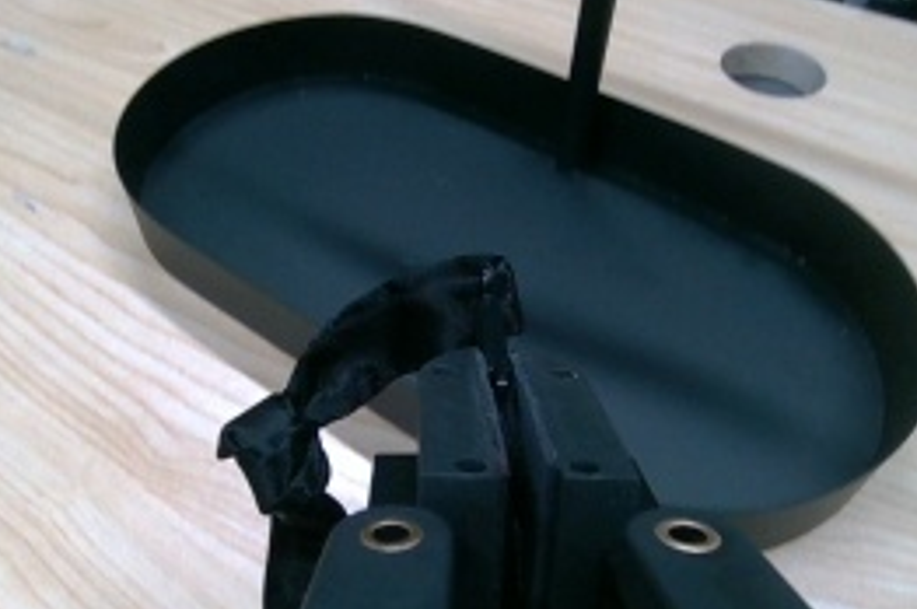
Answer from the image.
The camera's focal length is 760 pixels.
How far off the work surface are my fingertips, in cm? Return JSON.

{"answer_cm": 10.2}

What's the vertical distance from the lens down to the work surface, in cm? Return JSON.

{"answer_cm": 19.6}

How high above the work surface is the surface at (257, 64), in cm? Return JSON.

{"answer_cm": 1.6}

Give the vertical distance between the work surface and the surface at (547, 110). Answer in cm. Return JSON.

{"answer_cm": 1.9}

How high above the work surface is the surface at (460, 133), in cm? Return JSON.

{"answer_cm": 0.0}

